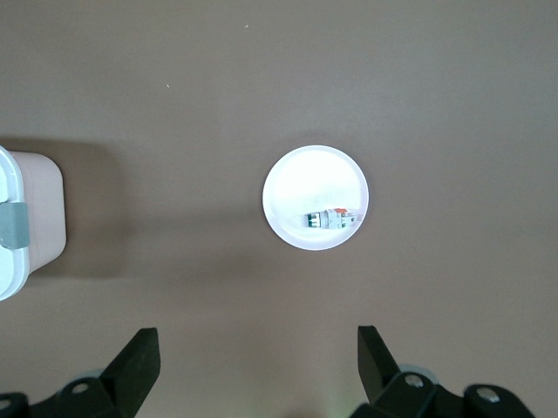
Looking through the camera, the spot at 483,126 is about 58 centimeters away.
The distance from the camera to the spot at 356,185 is 60 centimeters.
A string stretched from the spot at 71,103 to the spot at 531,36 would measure 79 centimeters.
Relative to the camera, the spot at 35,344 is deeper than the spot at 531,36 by 10 centimeters.
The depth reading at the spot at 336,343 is 65 centimeters.
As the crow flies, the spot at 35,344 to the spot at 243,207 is 50 centimeters.
